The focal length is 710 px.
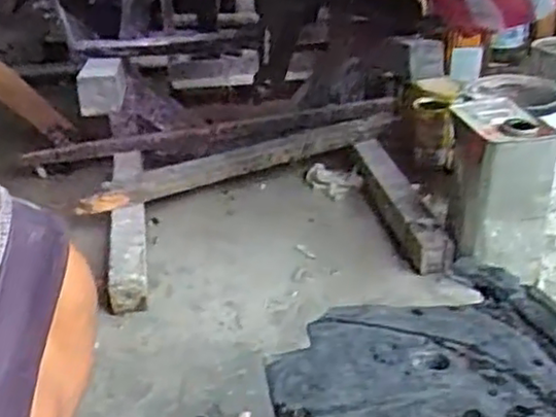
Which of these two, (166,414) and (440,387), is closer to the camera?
(440,387)

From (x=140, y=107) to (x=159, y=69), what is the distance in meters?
0.431

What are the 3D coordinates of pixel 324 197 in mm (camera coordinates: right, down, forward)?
(84, -20, 1279)

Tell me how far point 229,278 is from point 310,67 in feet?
2.262

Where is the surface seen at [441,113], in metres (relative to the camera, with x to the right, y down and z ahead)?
(0.306, -0.178, 1.331)

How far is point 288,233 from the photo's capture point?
118.8 centimetres

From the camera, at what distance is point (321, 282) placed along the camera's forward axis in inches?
41.52

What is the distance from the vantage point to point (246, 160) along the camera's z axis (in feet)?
4.258

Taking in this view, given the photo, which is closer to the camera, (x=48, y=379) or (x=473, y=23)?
(x=48, y=379)

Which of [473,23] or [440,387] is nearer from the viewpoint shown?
[440,387]

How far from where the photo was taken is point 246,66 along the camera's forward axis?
1586 mm

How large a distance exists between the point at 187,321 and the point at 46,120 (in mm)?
680

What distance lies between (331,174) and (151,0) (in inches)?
25.14

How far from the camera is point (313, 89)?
1.419 meters

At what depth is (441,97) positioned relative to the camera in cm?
133.9

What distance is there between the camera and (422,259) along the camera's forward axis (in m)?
1.064

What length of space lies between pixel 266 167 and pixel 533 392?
837 mm

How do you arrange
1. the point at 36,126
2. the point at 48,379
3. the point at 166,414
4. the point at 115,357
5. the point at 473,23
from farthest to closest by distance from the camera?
the point at 36,126, the point at 473,23, the point at 115,357, the point at 166,414, the point at 48,379

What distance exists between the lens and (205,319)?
98.3 centimetres

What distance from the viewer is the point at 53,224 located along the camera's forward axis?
1.263ft

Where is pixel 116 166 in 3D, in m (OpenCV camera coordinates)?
(-0.316, -0.083, 1.404)

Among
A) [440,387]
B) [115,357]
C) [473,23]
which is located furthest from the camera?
[473,23]

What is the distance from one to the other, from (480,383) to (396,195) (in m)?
0.667
